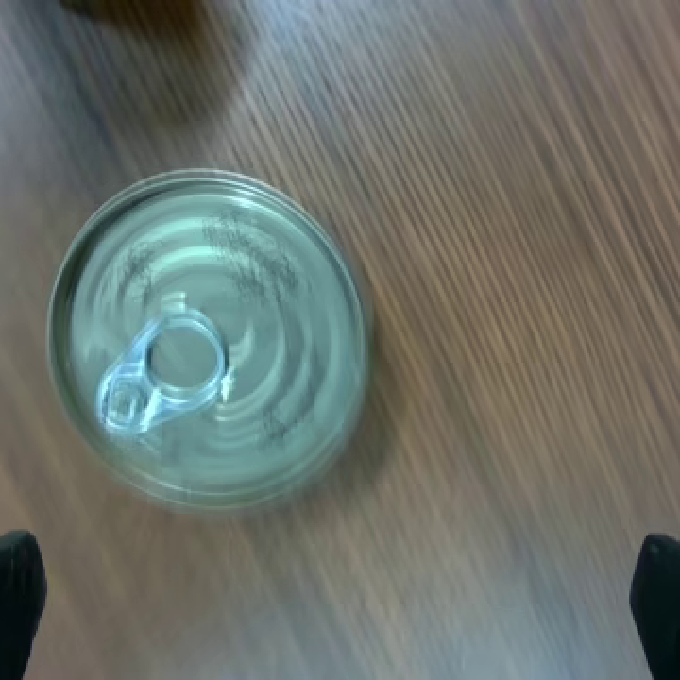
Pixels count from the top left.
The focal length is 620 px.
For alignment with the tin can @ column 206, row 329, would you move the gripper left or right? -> Left.
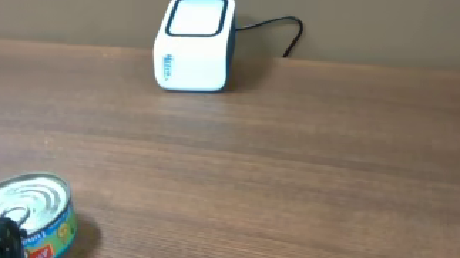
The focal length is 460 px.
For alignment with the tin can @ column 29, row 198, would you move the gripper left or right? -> Left.
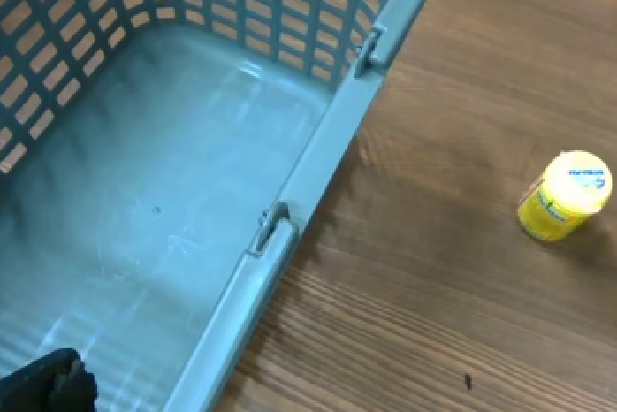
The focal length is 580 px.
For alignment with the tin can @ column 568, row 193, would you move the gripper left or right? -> Right.
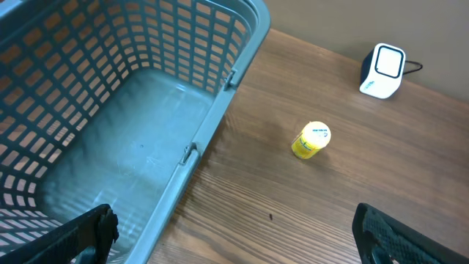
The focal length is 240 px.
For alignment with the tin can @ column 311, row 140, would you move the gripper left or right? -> Right.
